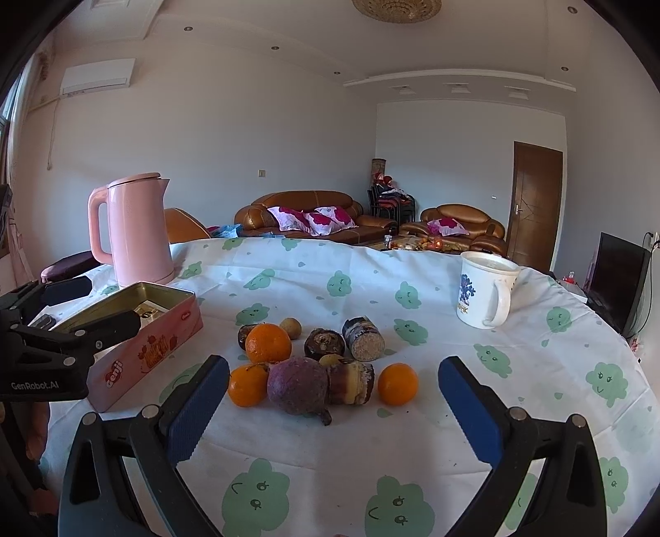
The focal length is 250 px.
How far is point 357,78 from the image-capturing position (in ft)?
10.023

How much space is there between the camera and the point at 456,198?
3662mm

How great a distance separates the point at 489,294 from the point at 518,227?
4056mm

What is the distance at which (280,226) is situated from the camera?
2.427 meters

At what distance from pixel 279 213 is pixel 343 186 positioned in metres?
1.780

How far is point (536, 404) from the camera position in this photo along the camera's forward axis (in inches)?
6.92

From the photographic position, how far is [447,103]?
3210mm

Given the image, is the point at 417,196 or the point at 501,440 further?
the point at 417,196

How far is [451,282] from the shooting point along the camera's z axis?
42.0 cm

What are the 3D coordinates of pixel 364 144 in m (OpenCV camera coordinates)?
(0.560, -2.523, 4.066)

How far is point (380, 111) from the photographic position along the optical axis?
13.108 feet

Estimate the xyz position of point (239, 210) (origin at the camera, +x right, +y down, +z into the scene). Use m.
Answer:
(-1.087, -0.856, 2.705)

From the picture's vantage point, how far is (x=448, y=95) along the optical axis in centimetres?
301.8

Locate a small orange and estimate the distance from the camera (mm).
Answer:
[248,384], 191 mm

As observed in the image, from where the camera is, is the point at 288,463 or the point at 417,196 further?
the point at 417,196

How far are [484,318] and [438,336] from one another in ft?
0.271

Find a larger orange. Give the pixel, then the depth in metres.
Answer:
[268, 343], 0.234 metres

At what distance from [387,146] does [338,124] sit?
1.147 metres

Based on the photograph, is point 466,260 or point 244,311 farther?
point 244,311
